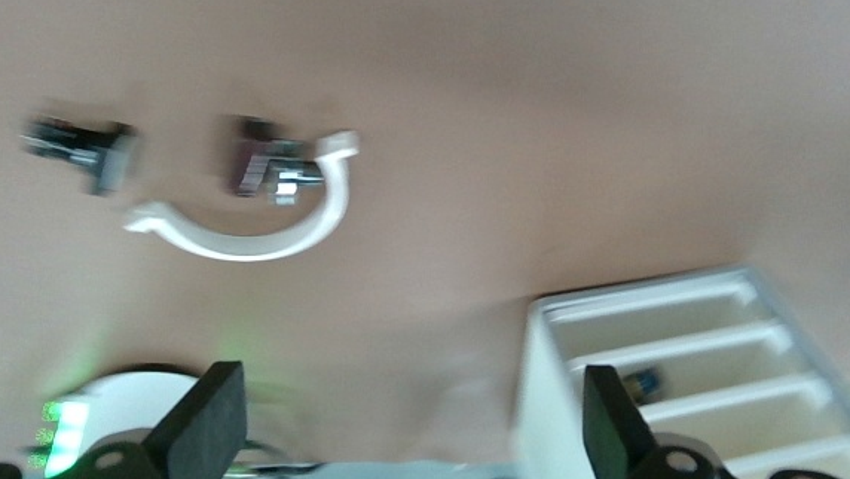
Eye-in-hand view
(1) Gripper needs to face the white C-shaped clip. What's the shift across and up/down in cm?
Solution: 23.2 cm left, 0.2 cm up.
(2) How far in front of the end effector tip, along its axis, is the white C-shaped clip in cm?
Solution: 31.4 cm.
